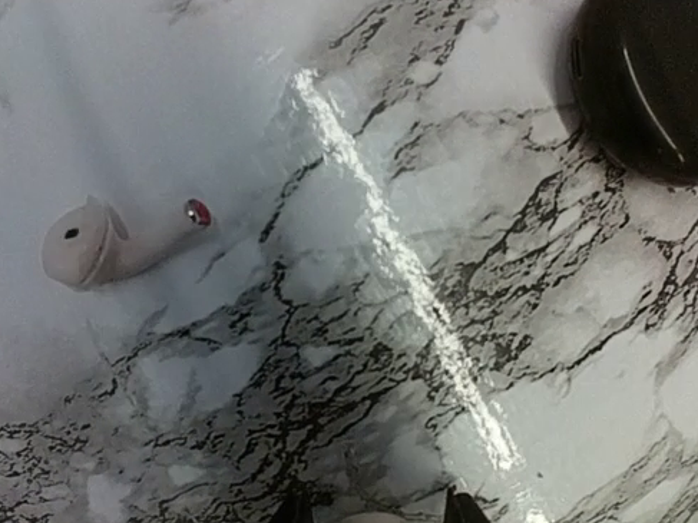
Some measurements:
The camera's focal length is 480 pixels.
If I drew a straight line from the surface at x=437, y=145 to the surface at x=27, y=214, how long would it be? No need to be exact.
9cm
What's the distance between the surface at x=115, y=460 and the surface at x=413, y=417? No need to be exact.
7cm
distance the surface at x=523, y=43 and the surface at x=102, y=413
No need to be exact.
12cm
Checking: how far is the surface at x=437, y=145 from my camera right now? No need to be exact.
9cm
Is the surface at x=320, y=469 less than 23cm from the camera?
Yes
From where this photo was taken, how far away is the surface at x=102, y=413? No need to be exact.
9cm
